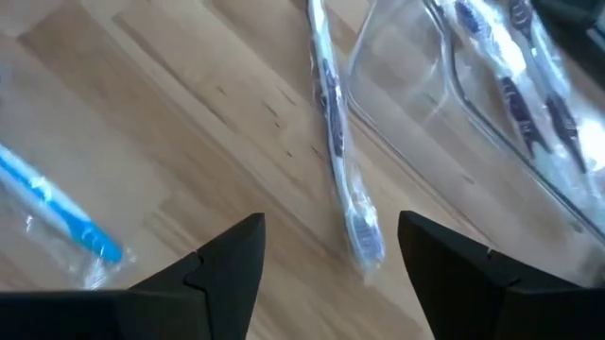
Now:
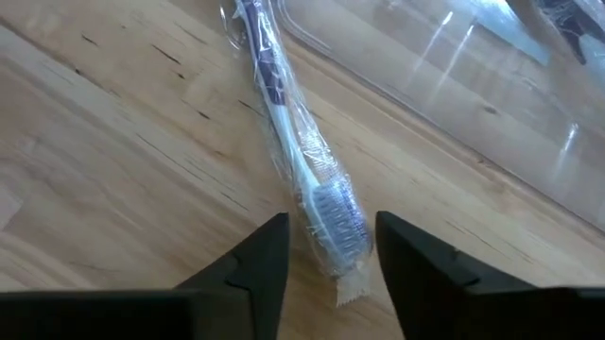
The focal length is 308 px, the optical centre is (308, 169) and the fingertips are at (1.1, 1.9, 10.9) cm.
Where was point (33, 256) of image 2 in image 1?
[175, 227]
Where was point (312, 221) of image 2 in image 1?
[351, 236]
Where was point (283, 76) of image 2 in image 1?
[345, 140]
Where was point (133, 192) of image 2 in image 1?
[238, 197]
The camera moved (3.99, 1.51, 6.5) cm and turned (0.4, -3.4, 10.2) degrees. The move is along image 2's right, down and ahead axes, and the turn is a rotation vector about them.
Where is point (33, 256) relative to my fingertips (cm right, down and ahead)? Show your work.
Match in image 1: (175, 227)
Lens distortion: small
Corrected for the turn = (175, 227) rotated by (-0.4, 3.4, -10.2) degrees = (208, 248)
Parallax in x = 208 - 33 = 175 px
Pixels from centre = 208 - 308 = -100 px
Depth = (focal length * move right - pixels from centre * move ahead) / parallax = (308 * 3.99 - (-100) * 6.5) / 175 = (1228.92 - (-650)) / 175 = 1878.92 / 175 = 10.7 cm
Right of the camera ≈ -9.7 cm
Down from the camera ≈ 3.1 cm
Offset = (right, down, depth) - fingertips = (-9.7, 3.1, 10.7) - (1.1, 1.9, 10.9) = (-10.8, 1.2, -0.2) cm
If I closed now, would that point be between the fingertips? no
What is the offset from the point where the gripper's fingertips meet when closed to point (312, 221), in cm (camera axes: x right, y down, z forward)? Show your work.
Match in image 1: (351, 236)
Lens distortion: small
Corrected for the turn = (351, 236) rotated by (-0.4, 3.4, -10.2) degrees = (381, 229)
Parallax in x = 381 - 312 = 69 px
Pixels from centre = 381 - 308 = 73 px
Depth = (focal length * move right - pixels from centre * move ahead) / parallax = (308 * 3.99 - 73 * 6.5) / 69 = (1228.92 - 474.5) / 69 = 754.42 / 69 = 10.9 cm
Right of the camera = (x - centre x) * depth / focal length = (312 - 308) * 10.9 / 308 = 0.1 cm
Down from the camera = (y - centre y) * depth / focal length = (221 - 169) * 10.9 / 308 = 1.8 cm
Offset = (right, down, depth) - fingertips = (0.1, 1.8, 10.9) - (1.1, 1.9, 10.9) = (-1.0, -0.1, 0.0) cm
If I closed now, would that point be between the fingertips? yes
